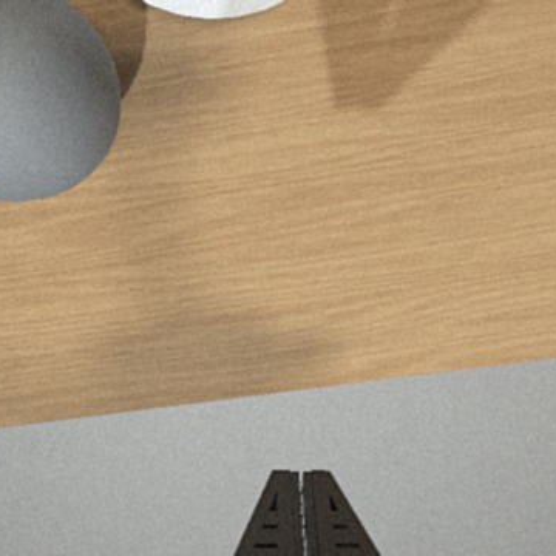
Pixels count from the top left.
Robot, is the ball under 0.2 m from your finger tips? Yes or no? yes
